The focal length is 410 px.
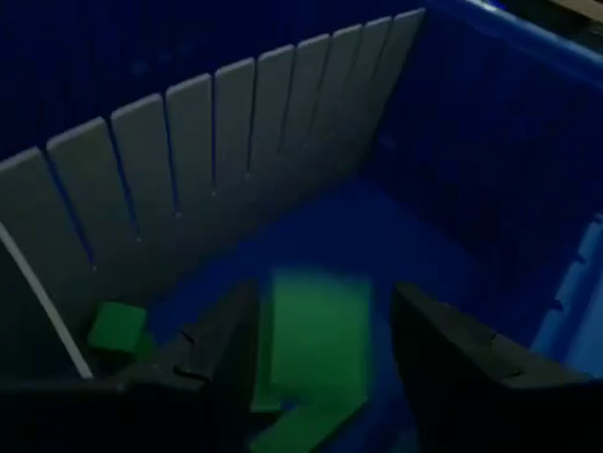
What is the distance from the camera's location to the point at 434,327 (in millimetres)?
78

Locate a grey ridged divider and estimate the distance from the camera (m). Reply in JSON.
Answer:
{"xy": [190, 164], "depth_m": 0.242}

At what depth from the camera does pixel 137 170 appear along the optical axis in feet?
0.698

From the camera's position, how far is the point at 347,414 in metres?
0.277

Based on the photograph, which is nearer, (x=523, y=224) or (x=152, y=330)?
(x=152, y=330)

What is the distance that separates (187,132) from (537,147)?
266mm

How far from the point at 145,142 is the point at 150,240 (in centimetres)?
7.6

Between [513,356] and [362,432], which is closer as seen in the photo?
[513,356]

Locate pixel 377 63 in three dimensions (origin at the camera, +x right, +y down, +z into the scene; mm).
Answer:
(59, -127, 321)

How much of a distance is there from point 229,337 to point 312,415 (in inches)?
8.91

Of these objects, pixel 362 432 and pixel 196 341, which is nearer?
pixel 196 341

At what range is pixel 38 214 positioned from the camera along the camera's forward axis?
180 millimetres

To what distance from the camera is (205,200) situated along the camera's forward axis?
0.907ft

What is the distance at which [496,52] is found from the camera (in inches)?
12.21

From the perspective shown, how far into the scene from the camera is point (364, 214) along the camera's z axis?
0.415m

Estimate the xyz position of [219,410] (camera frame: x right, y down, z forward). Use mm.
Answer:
(-14, 30, 66)

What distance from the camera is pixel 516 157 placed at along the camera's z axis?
33.8cm

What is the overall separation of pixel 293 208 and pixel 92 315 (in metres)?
0.197
